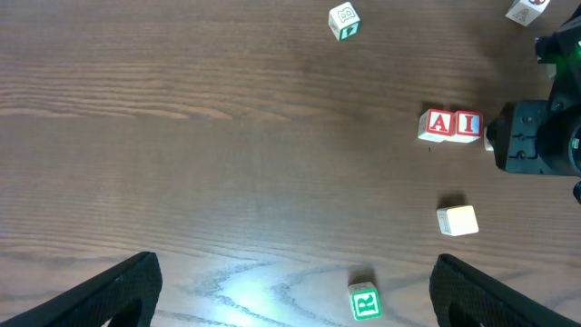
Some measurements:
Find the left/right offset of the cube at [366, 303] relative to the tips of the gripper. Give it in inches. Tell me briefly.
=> Maybe 3.1 inches right.
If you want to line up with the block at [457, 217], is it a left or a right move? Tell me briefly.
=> Pretty sure it's right.
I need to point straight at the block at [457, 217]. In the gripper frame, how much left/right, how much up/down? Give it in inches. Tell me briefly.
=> You'd move 7.2 inches right and 5.0 inches down.
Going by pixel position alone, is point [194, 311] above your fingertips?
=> No.
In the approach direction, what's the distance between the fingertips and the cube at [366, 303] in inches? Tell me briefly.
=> Roughly 5.8 inches.
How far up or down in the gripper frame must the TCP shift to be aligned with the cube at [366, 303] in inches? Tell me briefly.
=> You need 8.0 inches down.
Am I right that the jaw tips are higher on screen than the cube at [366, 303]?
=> Yes.
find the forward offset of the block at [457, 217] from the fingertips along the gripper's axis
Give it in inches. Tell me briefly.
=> Estimated 7.8 inches.
